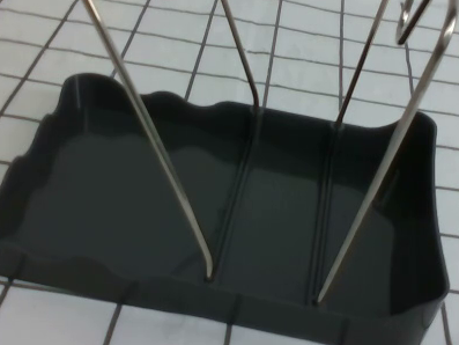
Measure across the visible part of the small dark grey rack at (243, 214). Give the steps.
Physical size ≈ 23.1 cm
Edges: (39, 126), (434, 140)
Apparent size = √((434 − 39)² + (140 − 126)²) = 395 px
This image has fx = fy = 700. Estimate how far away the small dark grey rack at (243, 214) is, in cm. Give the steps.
Depth = focal length × physical size / apparent size = 700 × 23.1 / 395 = 40.9 cm
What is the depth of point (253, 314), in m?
0.321
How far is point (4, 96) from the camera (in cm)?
43.1
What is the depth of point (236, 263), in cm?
35.9
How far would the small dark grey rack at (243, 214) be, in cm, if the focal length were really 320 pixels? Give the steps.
Depth = focal length × physical size / apparent size = 320 × 23.1 / 395 = 18.7 cm
